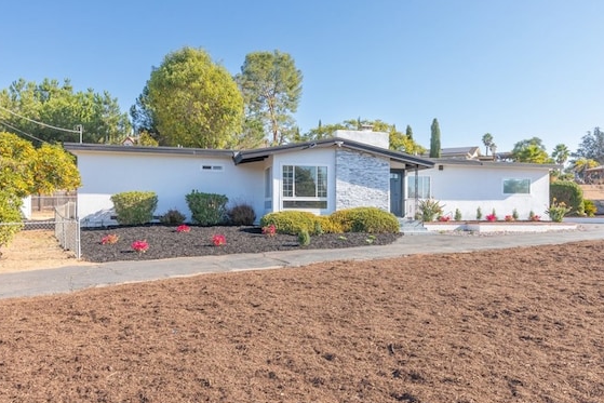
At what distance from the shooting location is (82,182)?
50.8 ft

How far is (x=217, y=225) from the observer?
1539 cm

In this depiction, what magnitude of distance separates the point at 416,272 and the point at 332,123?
109ft

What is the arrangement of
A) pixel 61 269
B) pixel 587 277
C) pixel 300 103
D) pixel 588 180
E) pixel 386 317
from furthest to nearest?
pixel 588 180, pixel 300 103, pixel 61 269, pixel 587 277, pixel 386 317

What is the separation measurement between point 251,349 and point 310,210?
11.4m

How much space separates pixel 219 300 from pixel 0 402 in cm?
272

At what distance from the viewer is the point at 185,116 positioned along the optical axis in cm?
2772

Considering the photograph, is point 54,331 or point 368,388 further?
point 54,331

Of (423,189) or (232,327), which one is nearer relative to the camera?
(232,327)

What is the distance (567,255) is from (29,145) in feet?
64.4

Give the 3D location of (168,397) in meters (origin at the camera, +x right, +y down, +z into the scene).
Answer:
(-0.97, 1.41, 2.79)

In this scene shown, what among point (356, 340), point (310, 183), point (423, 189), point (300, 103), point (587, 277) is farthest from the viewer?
point (300, 103)

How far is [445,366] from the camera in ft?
10.4

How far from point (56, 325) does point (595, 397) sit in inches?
206

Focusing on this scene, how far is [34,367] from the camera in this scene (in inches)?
132

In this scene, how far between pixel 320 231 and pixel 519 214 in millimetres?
13639

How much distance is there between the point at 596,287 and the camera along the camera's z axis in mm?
5569

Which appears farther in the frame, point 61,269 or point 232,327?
point 61,269

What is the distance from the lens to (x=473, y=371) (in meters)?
3.07

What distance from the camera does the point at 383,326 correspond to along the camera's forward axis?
4189 millimetres

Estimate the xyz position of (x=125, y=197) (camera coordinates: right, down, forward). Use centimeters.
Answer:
(-670, -16, 1485)

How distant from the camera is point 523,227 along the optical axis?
54.6 ft

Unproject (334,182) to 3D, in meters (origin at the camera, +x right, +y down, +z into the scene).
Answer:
(1.28, -0.77, 15.13)
